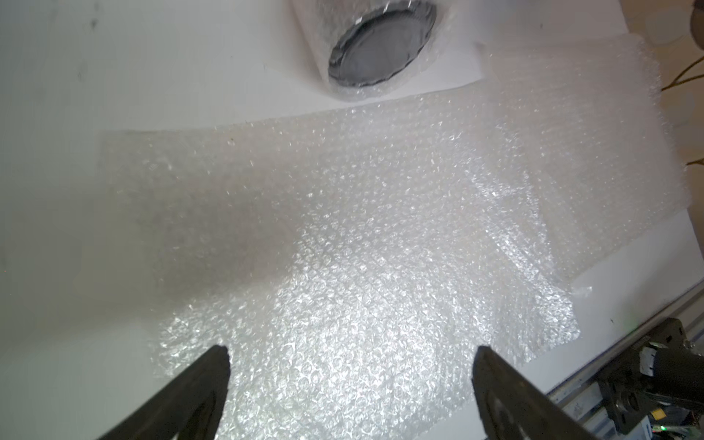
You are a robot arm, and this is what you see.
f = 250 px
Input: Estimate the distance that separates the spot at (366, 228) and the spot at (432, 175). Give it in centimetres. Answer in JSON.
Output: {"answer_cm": 9.7}
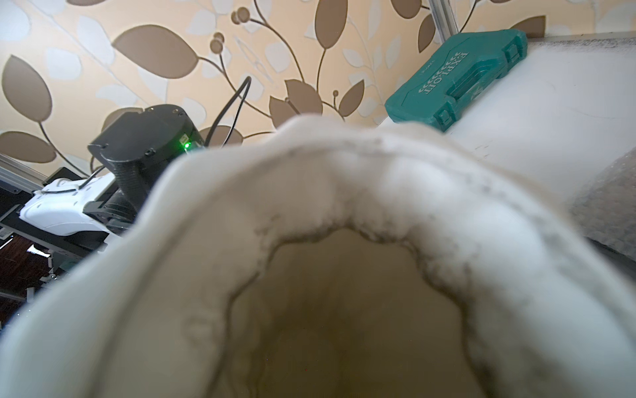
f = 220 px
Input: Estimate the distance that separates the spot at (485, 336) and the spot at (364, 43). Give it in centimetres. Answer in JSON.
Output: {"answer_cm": 68.4}
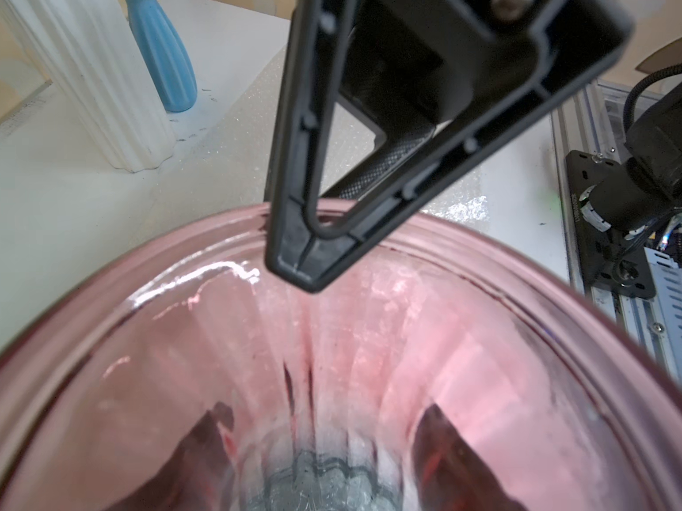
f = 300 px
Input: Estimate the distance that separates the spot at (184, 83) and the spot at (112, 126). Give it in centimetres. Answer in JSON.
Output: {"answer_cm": 11.4}
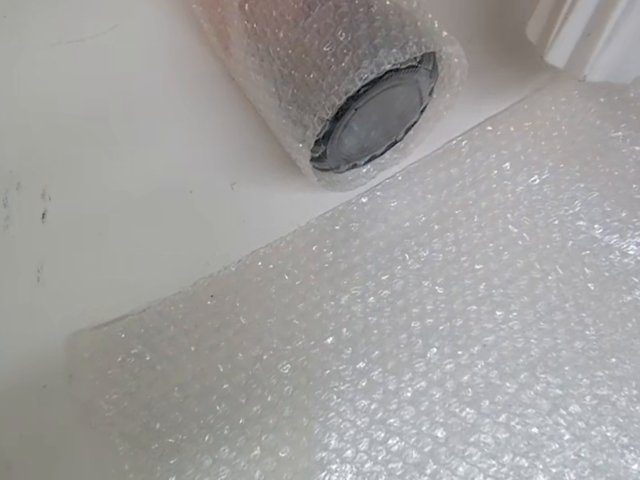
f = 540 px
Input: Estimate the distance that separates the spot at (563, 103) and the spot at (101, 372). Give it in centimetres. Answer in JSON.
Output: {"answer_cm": 36.2}
